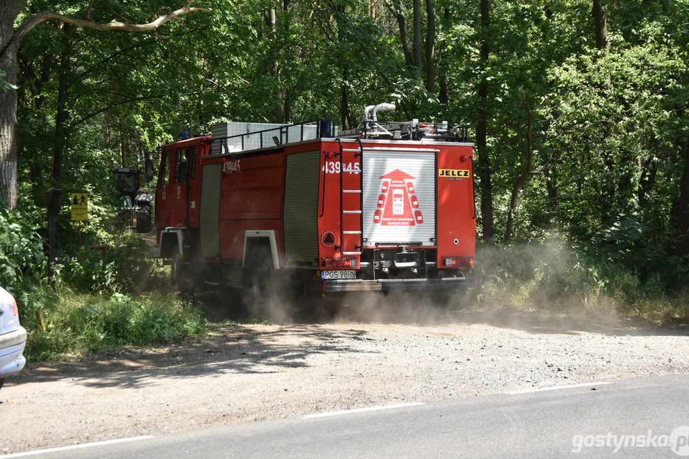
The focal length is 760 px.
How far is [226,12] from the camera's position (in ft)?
65.2

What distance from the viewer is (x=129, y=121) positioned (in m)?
24.3

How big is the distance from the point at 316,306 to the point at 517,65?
8.62 metres

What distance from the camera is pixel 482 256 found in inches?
602

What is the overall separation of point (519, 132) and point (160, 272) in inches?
358

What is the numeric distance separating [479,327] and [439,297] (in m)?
2.19

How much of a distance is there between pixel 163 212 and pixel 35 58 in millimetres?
5377

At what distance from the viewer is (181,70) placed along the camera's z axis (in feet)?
67.8

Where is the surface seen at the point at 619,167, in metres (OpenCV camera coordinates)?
(5.85, -1.33, 16.05)

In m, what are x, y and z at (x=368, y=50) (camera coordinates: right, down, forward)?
(0.59, -4.49, 18.88)

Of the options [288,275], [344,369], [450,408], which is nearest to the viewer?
[450,408]

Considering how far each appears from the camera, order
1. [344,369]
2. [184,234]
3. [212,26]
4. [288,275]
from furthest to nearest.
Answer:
1. [212,26]
2. [184,234]
3. [288,275]
4. [344,369]

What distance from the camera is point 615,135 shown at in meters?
16.2

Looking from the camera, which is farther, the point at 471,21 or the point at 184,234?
the point at 471,21

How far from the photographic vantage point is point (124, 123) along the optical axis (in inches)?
989

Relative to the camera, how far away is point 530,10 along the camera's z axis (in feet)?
66.7

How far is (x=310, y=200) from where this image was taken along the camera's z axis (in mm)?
11927

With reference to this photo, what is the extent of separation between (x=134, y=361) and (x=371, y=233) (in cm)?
455

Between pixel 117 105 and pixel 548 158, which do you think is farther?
pixel 117 105

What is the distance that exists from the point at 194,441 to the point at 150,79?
628 inches

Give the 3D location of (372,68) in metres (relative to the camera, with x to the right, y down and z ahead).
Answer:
(0.70, -4.02, 18.80)

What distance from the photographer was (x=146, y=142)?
80.6 ft
